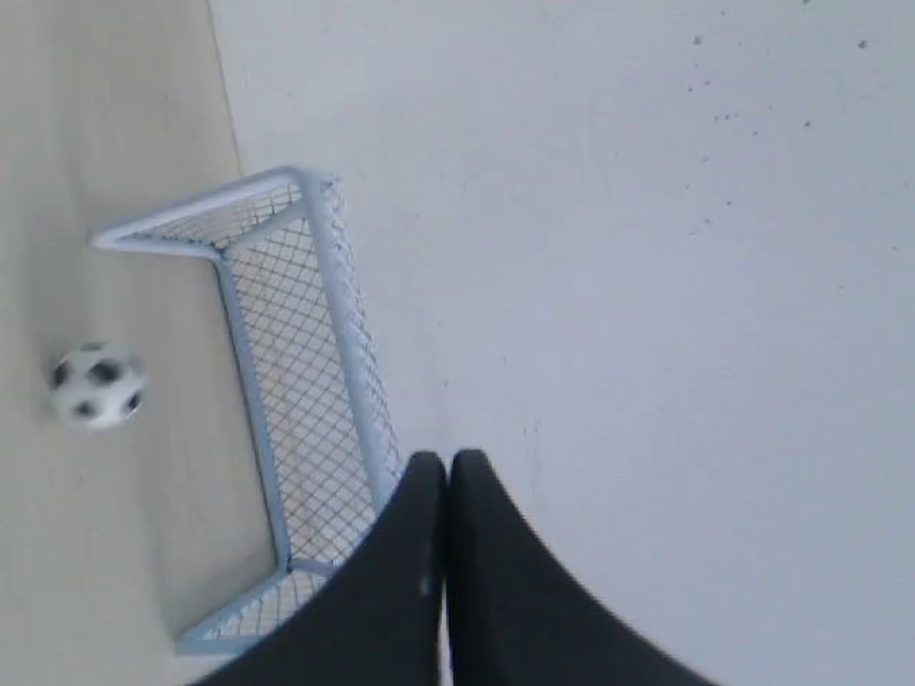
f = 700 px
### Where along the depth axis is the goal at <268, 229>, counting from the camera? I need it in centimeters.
37.1 centimeters.

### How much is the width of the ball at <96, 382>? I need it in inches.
1.6 inches.

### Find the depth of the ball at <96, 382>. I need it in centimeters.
31.2 centimeters.

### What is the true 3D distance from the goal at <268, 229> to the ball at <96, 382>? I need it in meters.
0.112 meters.

